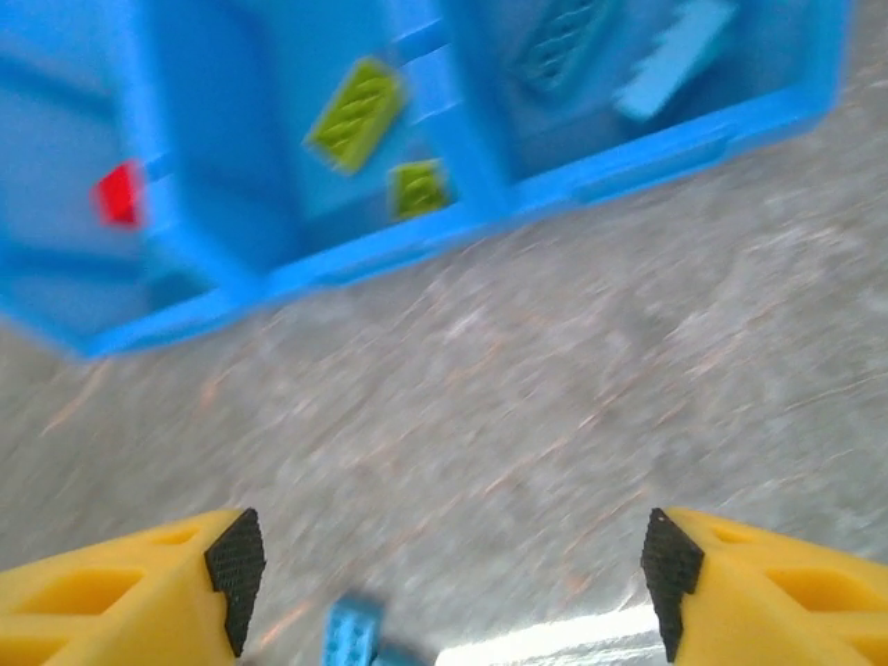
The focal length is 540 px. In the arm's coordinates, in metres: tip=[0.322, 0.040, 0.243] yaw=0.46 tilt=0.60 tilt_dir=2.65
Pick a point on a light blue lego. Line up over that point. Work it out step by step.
Light blue lego: at (691, 42)
Going straight down, the gripper lands at: (600, 400)
Error right in the picture ≈ 0.049 m
Error up in the picture ≈ 0.179 m
Picture right, in the arm's axes = (cos(yaw), sin(yaw)) = (cos(0.46), sin(0.46)) = (0.896, 0.444)
Picture up, in the arm's axes = (-sin(yaw), cos(yaw)) = (-0.444, 0.896)
Move = error right · picture right + error up · picture up = 0.049 · (0.896, 0.444) + 0.179 · (-0.444, 0.896) = (-0.036, 0.182) m
New position = tip + move = (0.322, 0.040) + (-0.036, 0.182) = (0.286, 0.222) m
Distance to move = √((-0.036)² + 0.182²) = 0.186 m
Lined up before the move (within 0.02 m)? 0.186 ≥ 0.02, so no
